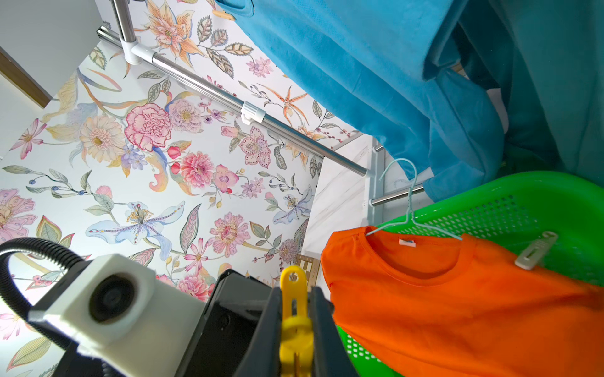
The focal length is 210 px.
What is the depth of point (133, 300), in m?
0.112
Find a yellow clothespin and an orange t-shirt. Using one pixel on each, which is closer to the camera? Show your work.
Yellow clothespin: pixel (296, 350), depth ~ 7.3 cm
Orange t-shirt: pixel (441, 307), depth ~ 29.6 cm
Depths: 7.3 < 29.6
Closer to the camera: yellow clothespin
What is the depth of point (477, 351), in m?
0.231
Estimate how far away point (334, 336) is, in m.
0.067
